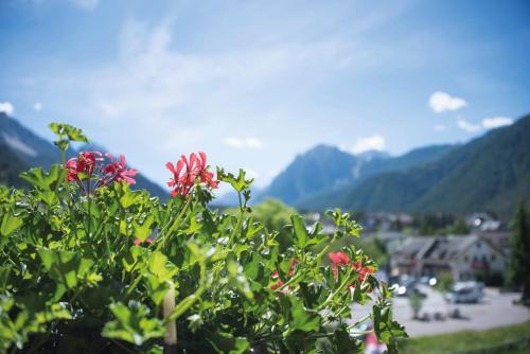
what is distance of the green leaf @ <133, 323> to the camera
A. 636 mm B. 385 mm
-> A. 636 mm
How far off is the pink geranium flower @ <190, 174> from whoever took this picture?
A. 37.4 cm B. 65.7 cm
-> B. 65.7 cm
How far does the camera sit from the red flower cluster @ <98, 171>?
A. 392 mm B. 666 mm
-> B. 666 mm
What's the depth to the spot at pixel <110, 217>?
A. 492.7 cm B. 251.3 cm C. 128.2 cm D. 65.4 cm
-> D. 65.4 cm
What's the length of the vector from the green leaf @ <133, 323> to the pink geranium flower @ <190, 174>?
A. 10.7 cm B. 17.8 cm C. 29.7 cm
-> B. 17.8 cm
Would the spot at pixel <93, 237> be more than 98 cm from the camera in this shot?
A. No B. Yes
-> A. No
